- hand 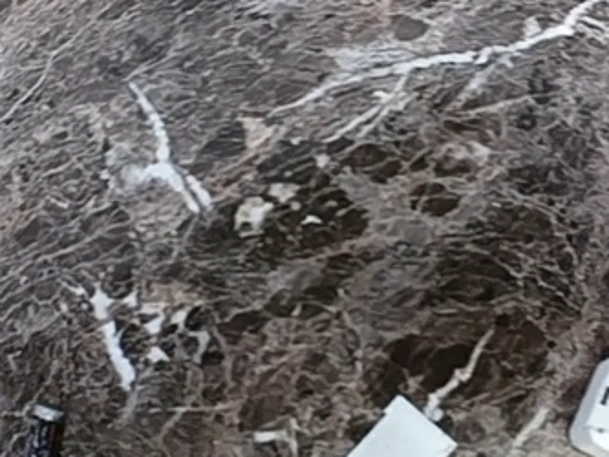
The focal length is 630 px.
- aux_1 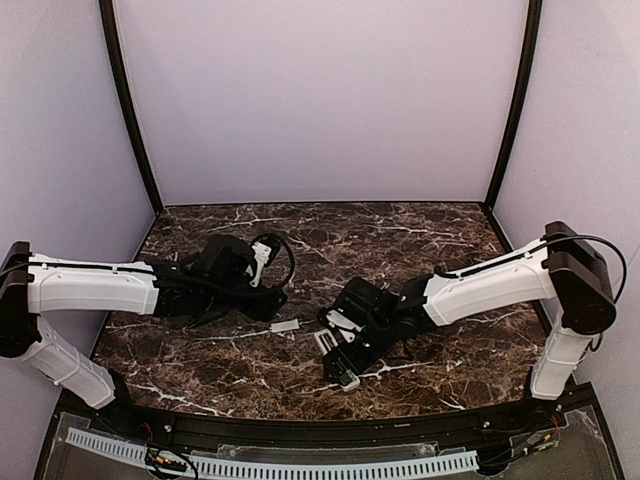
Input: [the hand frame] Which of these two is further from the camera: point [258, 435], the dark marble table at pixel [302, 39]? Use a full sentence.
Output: Given point [258, 435] and the dark marble table at pixel [302, 39], the farther one from the lens is the dark marble table at pixel [302, 39].
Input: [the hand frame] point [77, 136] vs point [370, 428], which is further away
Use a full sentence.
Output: Checking point [77, 136] against point [370, 428], the farther from the camera turns out to be point [77, 136].
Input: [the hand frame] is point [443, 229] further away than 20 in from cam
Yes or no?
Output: No
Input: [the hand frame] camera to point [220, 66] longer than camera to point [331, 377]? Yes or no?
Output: Yes
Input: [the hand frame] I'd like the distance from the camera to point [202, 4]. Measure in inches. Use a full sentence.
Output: Relative to the camera, point [202, 4] sits at a depth of 10.9 in.
